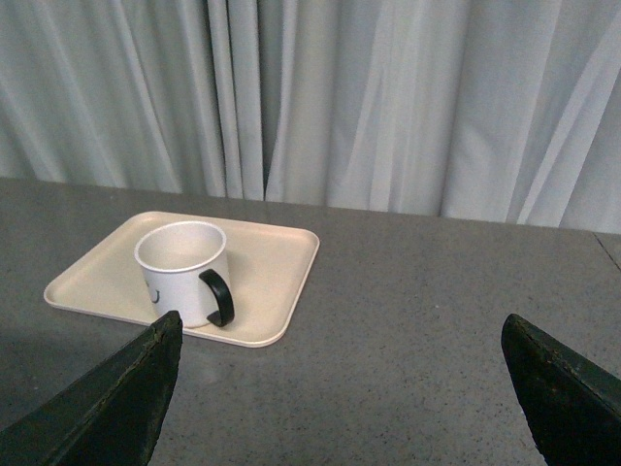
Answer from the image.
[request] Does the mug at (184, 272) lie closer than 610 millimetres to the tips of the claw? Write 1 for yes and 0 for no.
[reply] 1
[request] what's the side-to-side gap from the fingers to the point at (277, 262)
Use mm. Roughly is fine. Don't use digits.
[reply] Left by fifty-six millimetres
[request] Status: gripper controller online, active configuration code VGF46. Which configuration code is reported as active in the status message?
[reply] The active configuration code is VGF46.
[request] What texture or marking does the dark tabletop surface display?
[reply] Fine pale speckles
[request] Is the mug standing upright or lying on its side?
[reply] The mug is standing upright.
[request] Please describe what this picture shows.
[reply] A white mug with a black handle rests on a shallow cream tray on a dark grey surface, with pale curtains behind it and dark gripper fingers at the lower edges.
